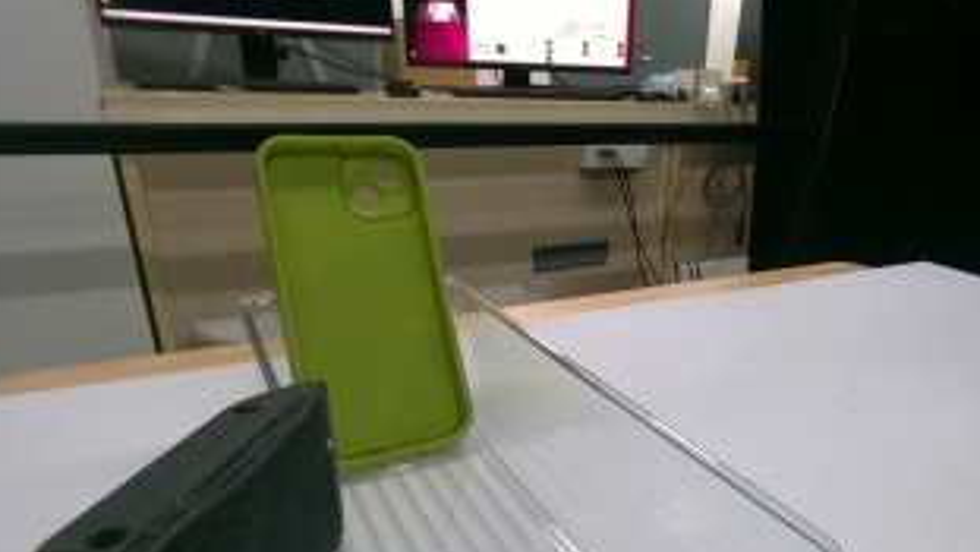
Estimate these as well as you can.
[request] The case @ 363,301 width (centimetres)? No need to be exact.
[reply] Just about 7 cm.
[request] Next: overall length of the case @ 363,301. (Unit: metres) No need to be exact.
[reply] 0.16 m or so.
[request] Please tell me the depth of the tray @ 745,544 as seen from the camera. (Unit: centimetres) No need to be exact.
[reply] Looks like 18 cm.
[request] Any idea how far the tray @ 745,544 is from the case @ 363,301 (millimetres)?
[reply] My estimate is 220 mm.
